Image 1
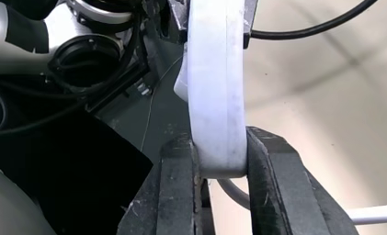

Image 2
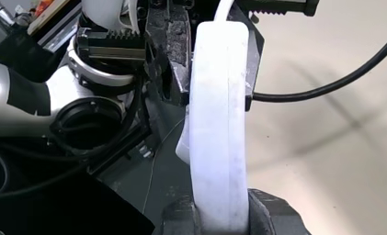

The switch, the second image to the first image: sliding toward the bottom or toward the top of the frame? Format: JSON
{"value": "toward the top"}

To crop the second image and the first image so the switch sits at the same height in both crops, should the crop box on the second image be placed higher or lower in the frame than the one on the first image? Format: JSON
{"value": "lower"}

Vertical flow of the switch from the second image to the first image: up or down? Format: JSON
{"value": "up"}

